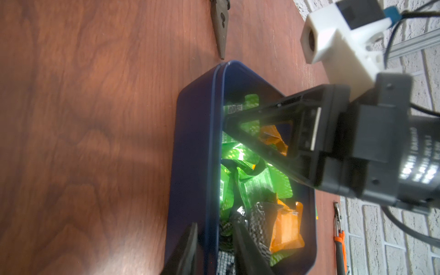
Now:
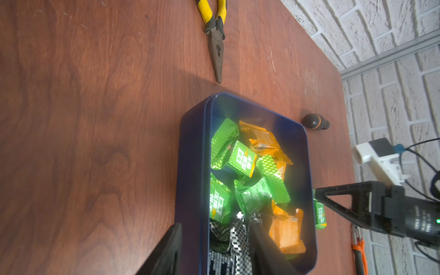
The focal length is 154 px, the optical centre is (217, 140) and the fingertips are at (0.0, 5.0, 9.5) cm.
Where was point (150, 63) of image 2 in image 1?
[141, 19]
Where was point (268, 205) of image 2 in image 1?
[269, 199]
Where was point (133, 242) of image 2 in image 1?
[114, 247]
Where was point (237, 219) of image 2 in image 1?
[239, 214]
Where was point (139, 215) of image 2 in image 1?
[123, 212]
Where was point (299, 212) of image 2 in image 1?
[299, 206]
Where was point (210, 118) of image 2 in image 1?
[221, 87]
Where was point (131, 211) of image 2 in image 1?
[113, 208]
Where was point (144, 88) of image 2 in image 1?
[133, 49]
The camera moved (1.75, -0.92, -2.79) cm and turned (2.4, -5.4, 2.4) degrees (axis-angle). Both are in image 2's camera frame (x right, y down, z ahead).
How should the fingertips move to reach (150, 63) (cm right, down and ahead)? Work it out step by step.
Match in image 1: (141, 19)
Lens distortion: small
Corrected for the turn = (141, 19) rotated by (-2.4, 5.4, -2.4) degrees = (156, 36)
Shift in y = 36 - 63 = -27 px
Pixels from centre = 36 - 140 = -104 px
Depth = (focal length * move down - pixels from centre * move ahead) / shift = (154 * (-0.92) - (-104) * (-2.79)) / (-27) = (-141.68 - 290.16) / (-27) = -431.84 / (-27) = 16.0 cm
Right of the camera: about -6.9 cm
Down from the camera: about -7.5 cm
Offset = (right, down, depth) - fingertips = (-6.9, -7.5, 16.0) - (0.0, 5.0, 9.5) = (-6.9, -12.5, 6.5) cm
Between the fingers? no
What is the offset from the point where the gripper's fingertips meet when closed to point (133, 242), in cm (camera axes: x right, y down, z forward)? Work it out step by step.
Match in image 1: (114, 247)
Lens distortion: small, but non-square pixels can throw off triangulation
Depth: about 13.5 cm
Right of the camera: about -7.4 cm
Down from the camera: about 8.4 cm
Offset = (right, down, depth) - fingertips = (-7.4, 8.4, 13.5) - (0.0, 5.0, 9.5) = (-7.4, 3.4, 4.0) cm
Between the fingers? no
